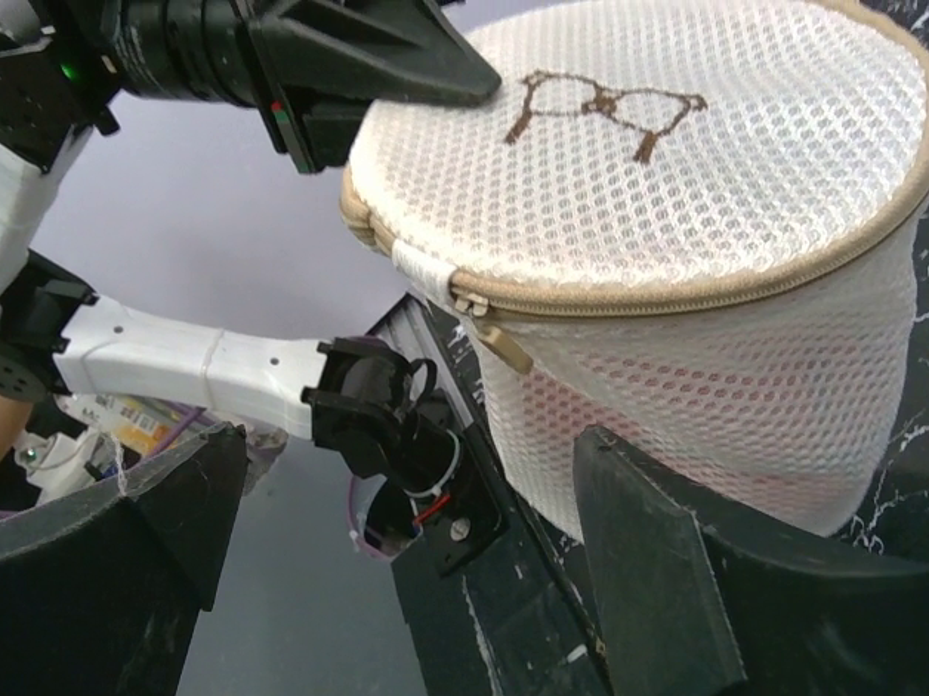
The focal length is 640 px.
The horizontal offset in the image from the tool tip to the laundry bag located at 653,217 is 6.0 cm right.
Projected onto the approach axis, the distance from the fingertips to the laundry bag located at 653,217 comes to 4.2 cm.
